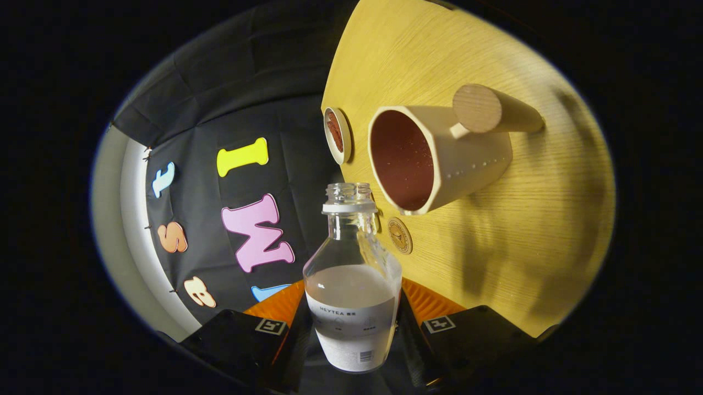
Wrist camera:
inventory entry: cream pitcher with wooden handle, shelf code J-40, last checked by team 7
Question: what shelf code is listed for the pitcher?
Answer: the shelf code listed is J-40.

Question: How far does the small round wooden coaster near <399, 235> lie from the point of view of this shot (m)?
Answer: 0.407 m

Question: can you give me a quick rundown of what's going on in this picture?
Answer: a gripper with orange and black parts is holding a clear open bottle with something pale and milky in it. next to it is a light wood-look surface with a big cream container that has a wooden handle, plus a few small round items. colorful letters are stuck on a black cloth in the background.

Question: depth from camera for the surface at <455, 270>
Give it in m.
Answer: 0.250 m

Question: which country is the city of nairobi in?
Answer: kenya

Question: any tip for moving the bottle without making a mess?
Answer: keep it upright and move it slowly, since the top is open and there's liquid inside.

Question: What is the depth value of the surface at <338, 337> (m)?
Answer: 0.081 m

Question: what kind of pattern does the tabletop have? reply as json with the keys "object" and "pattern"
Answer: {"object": "tabletop", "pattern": "wood grain"}

